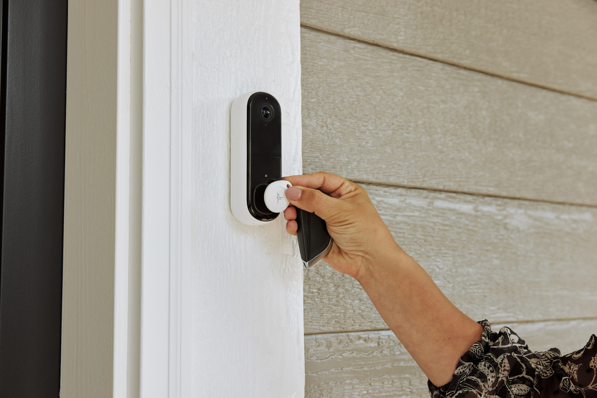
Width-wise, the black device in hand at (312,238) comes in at 3.3 cm.
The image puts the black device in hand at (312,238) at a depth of 61.2 cm.
